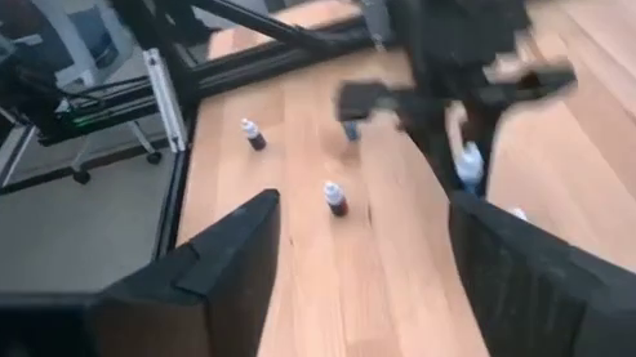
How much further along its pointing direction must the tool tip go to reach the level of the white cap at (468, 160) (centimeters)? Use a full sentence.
Ignoring sideways offset, the white cap at (468, 160) is ahead of the fingertips along the gripper's axis by 19.6 cm.
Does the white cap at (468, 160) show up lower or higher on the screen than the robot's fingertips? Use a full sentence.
The white cap at (468, 160) is higher in the camera image.
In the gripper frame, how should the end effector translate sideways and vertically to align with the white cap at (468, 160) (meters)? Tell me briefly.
Shift 0.094 m to the right and 0.065 m down.
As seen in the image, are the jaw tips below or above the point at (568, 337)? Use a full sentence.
In the image, the jaw tips are above the point at (568, 337).
